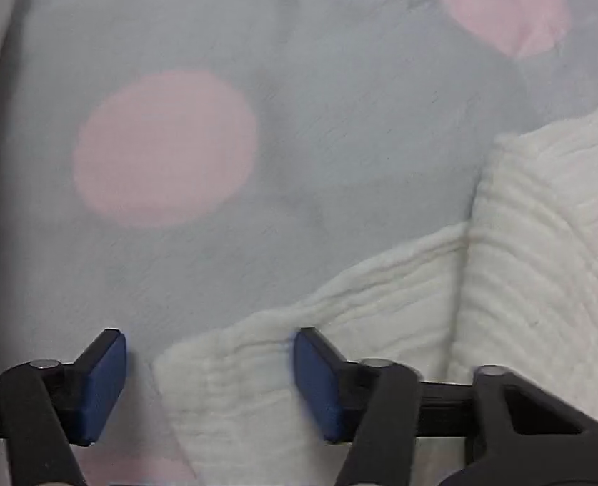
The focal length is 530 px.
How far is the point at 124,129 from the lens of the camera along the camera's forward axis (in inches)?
9.01

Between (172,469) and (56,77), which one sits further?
(56,77)

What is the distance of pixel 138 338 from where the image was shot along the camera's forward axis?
0.622 ft

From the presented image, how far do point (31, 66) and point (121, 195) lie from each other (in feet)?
0.336

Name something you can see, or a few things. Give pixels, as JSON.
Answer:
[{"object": "garment", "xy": [566, 252]}]

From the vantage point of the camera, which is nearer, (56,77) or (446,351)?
(446,351)

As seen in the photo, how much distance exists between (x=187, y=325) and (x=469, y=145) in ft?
0.476

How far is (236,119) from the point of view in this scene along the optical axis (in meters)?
0.233

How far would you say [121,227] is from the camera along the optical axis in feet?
0.684

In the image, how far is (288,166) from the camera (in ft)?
0.736

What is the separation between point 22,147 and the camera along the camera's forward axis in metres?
0.223

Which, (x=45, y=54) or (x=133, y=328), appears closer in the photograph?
(x=133, y=328)

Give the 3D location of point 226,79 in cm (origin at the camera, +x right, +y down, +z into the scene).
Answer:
(-3.3, -7.8, 24.3)

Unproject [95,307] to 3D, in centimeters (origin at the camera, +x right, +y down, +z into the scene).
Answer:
(-7.8, 2.6, 19.4)

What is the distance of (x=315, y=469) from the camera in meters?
0.171

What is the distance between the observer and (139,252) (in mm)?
204

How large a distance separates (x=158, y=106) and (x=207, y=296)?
0.315 feet

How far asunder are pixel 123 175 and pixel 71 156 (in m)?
0.029
